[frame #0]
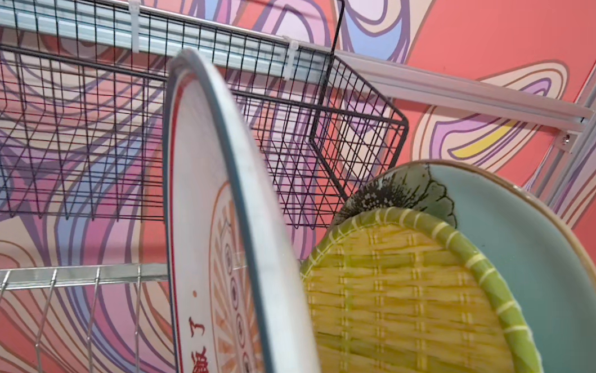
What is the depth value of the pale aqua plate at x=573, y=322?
11.5 cm
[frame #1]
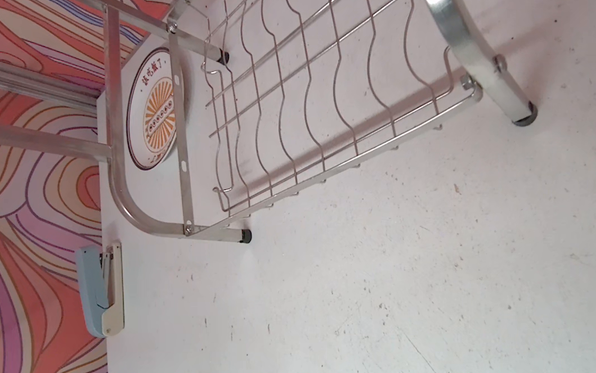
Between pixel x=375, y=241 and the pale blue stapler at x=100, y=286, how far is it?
53.1 cm
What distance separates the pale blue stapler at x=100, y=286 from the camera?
65.4 cm
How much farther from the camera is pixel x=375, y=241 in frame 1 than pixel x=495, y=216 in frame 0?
18.2 cm
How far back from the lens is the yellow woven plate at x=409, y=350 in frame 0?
17.5 cm
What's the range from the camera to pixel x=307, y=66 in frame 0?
37.1 cm
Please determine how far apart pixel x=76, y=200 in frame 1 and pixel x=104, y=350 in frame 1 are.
29.2 cm
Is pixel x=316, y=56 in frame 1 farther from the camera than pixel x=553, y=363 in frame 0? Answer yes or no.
yes
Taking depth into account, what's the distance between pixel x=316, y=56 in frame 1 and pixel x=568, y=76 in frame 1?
22.7 cm
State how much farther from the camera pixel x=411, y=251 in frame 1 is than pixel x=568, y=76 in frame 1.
6.0 cm
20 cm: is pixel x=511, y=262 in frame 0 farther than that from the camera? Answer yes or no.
no
